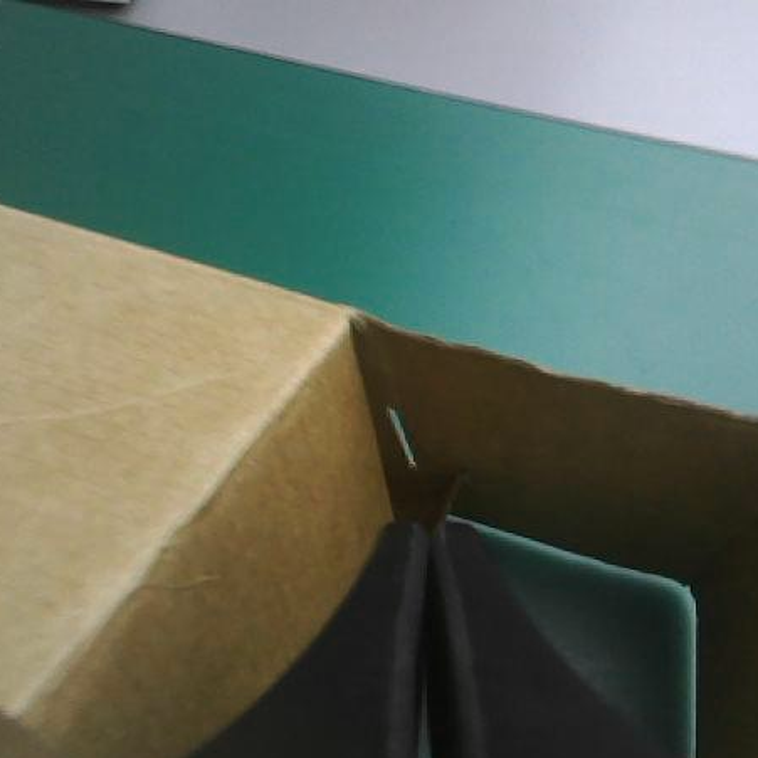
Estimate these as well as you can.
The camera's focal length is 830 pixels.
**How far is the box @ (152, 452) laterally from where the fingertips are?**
That's 2.0 in to the left.

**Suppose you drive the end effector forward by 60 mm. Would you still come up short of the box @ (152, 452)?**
no

